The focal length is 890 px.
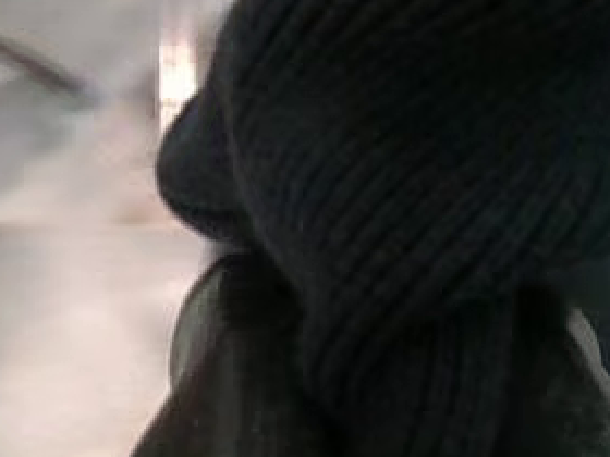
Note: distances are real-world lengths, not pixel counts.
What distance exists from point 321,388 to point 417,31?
0.082 ft

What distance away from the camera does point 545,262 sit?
0.198 ft

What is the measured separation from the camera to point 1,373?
2.764 feet

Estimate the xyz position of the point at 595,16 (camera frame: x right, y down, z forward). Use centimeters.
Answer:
(1.9, -1.4, 5.7)

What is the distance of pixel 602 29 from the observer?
5.7 cm

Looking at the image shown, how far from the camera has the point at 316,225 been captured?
0.200ft

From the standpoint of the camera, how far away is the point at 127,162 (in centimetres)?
98.0

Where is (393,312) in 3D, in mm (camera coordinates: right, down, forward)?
(6, 6, 59)

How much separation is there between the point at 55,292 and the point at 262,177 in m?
0.86

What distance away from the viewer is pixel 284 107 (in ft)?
0.20

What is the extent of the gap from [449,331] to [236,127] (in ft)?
0.07

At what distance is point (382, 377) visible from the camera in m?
0.06

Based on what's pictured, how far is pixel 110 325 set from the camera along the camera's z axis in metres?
0.86

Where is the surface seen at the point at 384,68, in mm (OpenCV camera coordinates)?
(5, -10, 58)

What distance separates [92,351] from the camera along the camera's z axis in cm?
84.9

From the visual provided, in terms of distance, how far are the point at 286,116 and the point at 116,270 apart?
858 millimetres
